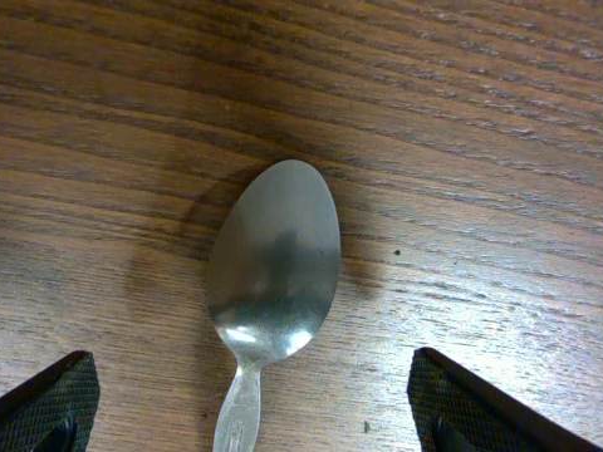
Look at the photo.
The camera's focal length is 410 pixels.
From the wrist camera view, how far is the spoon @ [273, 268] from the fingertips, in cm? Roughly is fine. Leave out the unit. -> 3
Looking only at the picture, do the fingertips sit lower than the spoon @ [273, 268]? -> yes
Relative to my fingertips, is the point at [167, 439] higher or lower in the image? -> lower
